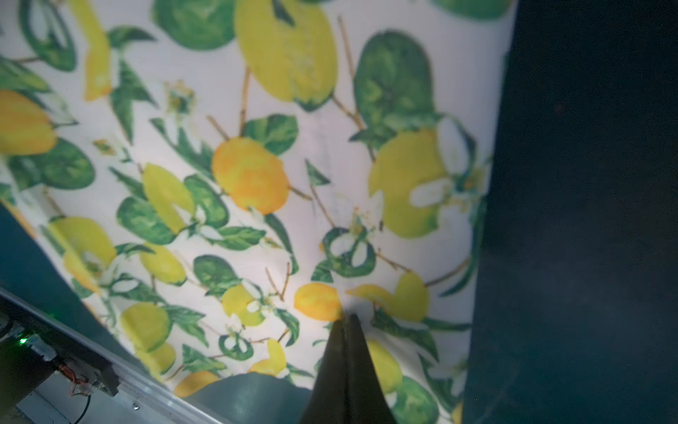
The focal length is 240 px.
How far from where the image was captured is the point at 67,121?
76mm

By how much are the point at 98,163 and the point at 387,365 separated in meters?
0.13

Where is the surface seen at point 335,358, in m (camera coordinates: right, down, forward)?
(-0.001, 0.045, 0.072)

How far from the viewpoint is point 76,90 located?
0.228ft

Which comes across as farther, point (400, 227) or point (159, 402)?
point (159, 402)

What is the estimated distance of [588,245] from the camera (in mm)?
68

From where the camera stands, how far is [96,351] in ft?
0.87

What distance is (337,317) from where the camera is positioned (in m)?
0.09

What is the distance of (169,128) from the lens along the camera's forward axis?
68 millimetres

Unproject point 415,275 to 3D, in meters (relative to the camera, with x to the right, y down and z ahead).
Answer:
(0.024, 0.023, 0.076)

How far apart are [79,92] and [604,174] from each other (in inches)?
5.75

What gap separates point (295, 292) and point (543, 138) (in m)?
0.09

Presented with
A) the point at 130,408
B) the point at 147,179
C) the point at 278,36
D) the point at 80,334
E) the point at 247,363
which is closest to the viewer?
the point at 278,36

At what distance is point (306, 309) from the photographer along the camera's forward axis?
93 mm

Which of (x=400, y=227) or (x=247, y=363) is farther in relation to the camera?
(x=247, y=363)

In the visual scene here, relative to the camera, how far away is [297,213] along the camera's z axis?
0.07 m

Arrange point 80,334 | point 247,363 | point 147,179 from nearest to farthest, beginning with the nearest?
point 147,179 < point 247,363 < point 80,334

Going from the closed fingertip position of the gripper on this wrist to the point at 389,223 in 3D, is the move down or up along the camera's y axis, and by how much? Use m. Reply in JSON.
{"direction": "up", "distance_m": 0.043}

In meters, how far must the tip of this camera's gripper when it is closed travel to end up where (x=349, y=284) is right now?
0.03

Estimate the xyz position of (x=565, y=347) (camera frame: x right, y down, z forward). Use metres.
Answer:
(0.080, 0.050, 0.084)

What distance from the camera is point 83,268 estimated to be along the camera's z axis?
0.10 metres

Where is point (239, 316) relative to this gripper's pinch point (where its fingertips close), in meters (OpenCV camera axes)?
(-0.043, -0.002, 0.010)

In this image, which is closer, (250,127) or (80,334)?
(250,127)

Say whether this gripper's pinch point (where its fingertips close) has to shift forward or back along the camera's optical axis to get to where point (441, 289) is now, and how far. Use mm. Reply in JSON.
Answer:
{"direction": "back", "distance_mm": 17}

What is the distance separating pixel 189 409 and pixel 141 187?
28.7 centimetres

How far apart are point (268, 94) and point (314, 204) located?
3.1 centimetres

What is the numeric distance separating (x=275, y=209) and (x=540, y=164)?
0.08 metres
